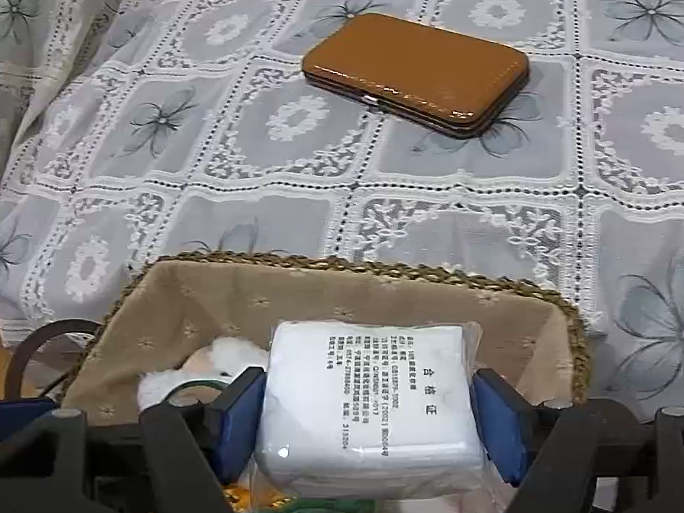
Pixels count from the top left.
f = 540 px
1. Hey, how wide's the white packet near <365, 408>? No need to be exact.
about 5 cm
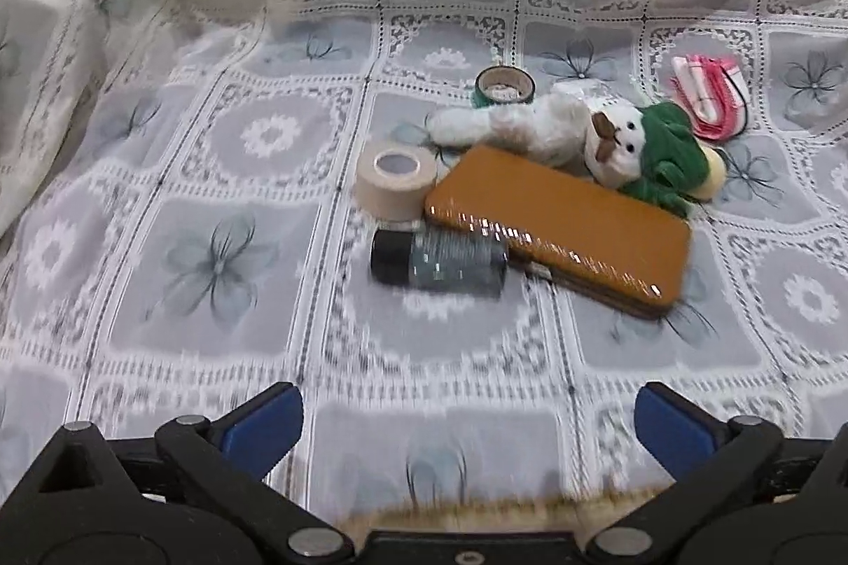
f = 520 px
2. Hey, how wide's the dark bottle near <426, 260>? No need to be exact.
about 3 cm
